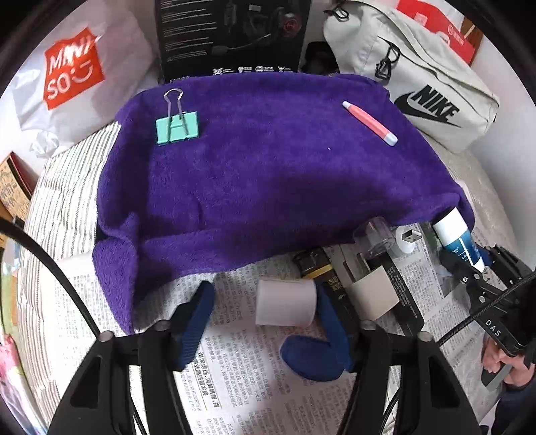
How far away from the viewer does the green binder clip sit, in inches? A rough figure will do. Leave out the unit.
7
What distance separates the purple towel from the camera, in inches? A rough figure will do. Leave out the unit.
7
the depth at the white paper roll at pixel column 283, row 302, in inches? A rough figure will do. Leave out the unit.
4
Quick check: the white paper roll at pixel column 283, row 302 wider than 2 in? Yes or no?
no
